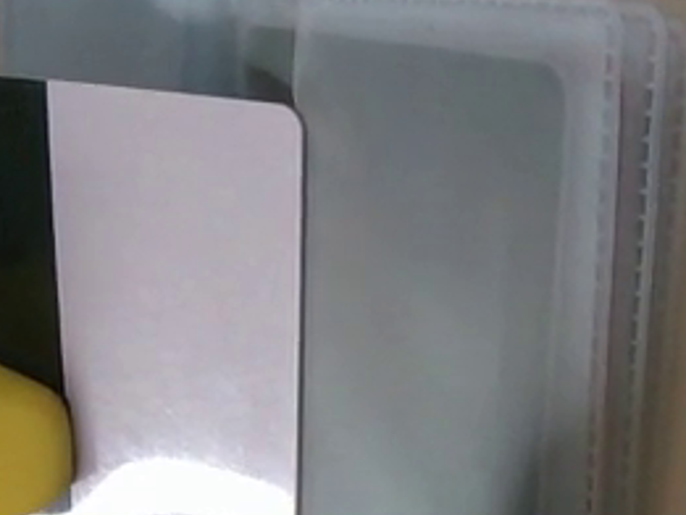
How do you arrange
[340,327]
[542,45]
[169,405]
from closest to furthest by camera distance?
[542,45] < [340,327] < [169,405]

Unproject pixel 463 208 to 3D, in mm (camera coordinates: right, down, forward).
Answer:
(11, -4, 94)

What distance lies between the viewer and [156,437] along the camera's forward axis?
0.135 metres

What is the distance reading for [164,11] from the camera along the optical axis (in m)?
0.133

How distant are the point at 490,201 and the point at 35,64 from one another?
0.094m

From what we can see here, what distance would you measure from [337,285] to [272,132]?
0.059 ft

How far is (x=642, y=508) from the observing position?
0.298 feet

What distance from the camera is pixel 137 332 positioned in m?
0.131

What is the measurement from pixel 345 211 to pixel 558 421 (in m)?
0.032

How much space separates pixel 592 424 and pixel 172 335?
0.192 ft

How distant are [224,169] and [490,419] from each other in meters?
0.042

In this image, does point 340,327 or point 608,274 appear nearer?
point 608,274

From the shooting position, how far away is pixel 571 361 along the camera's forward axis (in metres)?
0.088

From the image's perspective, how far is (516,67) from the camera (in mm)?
87

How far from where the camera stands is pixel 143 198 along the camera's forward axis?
0.410 feet

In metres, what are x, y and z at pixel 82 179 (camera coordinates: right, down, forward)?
(-0.031, -0.009, 0.129)

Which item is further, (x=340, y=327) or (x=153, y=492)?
(x=153, y=492)

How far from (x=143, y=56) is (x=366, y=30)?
47 mm

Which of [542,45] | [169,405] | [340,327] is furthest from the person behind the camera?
[169,405]

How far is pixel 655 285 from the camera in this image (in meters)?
0.085

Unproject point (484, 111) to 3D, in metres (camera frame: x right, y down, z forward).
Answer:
(0.013, -0.013, 0.090)

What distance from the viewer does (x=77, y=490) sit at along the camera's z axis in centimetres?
14.6
